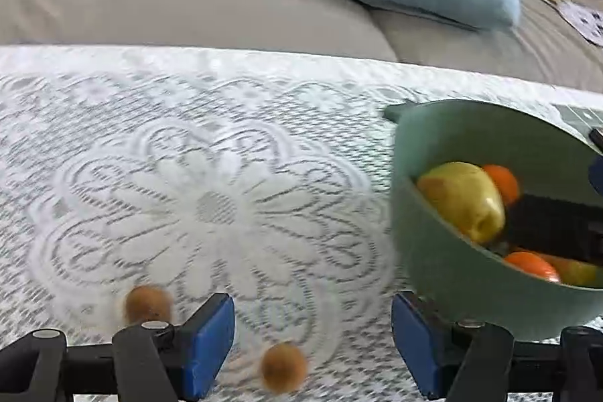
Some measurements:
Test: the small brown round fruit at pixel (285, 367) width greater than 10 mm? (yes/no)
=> Yes
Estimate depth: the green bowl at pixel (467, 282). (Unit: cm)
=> Roughly 25.0 cm.
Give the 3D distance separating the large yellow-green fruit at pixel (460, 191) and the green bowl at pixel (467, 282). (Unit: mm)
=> The distance is about 80 mm.
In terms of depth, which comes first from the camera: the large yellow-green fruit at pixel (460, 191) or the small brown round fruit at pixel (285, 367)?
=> The small brown round fruit is nearer.
